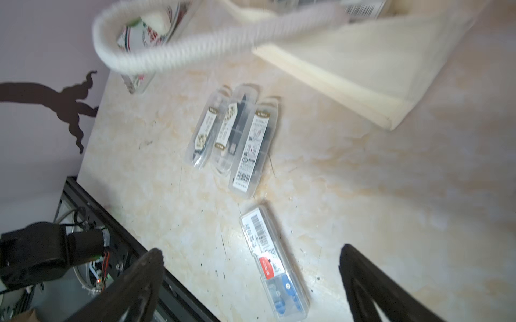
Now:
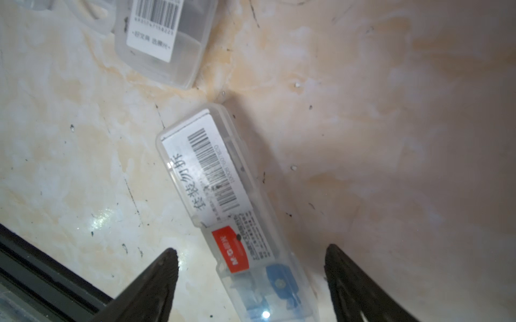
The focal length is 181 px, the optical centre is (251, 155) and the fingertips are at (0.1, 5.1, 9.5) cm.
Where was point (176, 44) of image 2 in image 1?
[248, 186]
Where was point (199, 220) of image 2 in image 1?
[254, 252]
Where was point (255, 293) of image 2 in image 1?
[277, 292]
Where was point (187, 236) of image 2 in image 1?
[247, 266]
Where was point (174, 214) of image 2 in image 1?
[241, 254]
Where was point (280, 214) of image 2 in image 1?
[287, 253]
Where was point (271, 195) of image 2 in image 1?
[283, 244]
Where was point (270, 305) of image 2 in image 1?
[284, 299]
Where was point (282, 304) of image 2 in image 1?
[290, 299]
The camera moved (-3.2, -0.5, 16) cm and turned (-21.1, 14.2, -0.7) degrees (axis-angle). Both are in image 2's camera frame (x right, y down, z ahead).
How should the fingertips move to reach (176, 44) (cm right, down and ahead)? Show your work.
In image 1: (248, 186)
Lens distortion: small, but non-square pixels can throw off triangulation
Depth by eye ≈ 8.2 cm
Right of the camera ≈ -3.4 cm
Down from the camera ≈ -4.7 cm
Offset = (right, down, depth) - fingertips = (-3.4, -4.7, 8.2) - (0.1, 5.1, 9.5) = (-3.5, -9.8, -1.3) cm
If I closed now, would that point be between the fingertips? no
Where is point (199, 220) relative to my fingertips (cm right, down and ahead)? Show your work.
In image 1: (254, 252)
Lens distortion: small, but non-square pixels can throw off triangulation
Depth by eye ≈ 9.3 cm
Right of the camera ≈ -2.7 cm
Down from the camera ≈ 3.1 cm
Offset = (right, down, depth) - fingertips = (-2.7, 3.1, 9.3) - (0.1, 5.1, 9.5) = (-2.8, -2.0, -0.2) cm
If I closed now, would that point be between the fingertips? no
